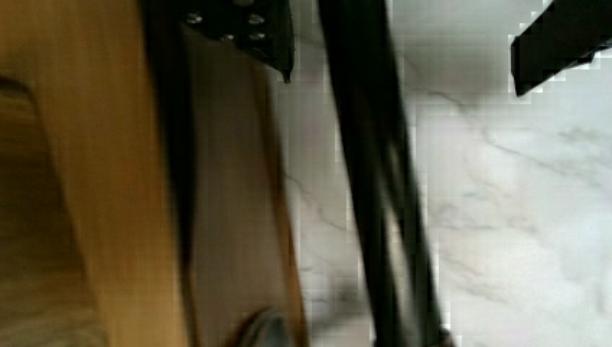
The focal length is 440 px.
Input: I'd like the distance from the camera to point x=338, y=236. (in cm)
Output: 21.9
Input: I'd like the distance from the camera to point x=85, y=313. (in cm)
Output: 9.2
Input: I'd like the distance from the camera to point x=166, y=151. (in cm)
Output: 9.9
Input: I'd like the distance from the camera to point x=363, y=315. (in cm)
Output: 21.6
